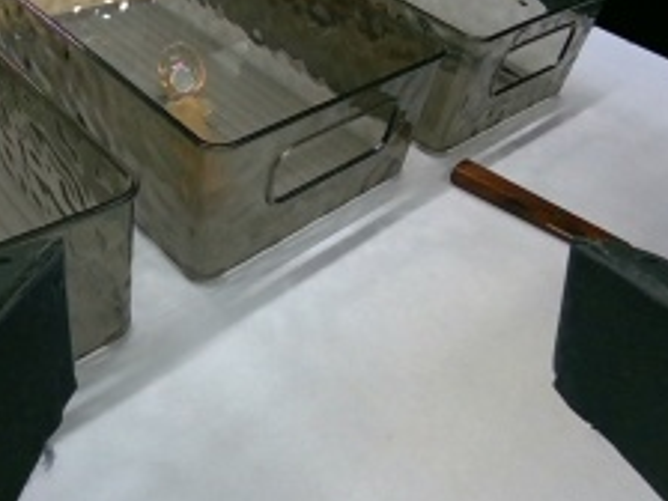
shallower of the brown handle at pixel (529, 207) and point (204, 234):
Point (204, 234)
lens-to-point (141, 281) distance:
28.0cm
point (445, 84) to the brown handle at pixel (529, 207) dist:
8.0cm
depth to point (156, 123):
24.5cm
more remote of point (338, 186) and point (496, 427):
Point (338, 186)
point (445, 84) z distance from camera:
36.1cm
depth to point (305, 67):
39.5cm
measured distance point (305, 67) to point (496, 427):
23.9cm
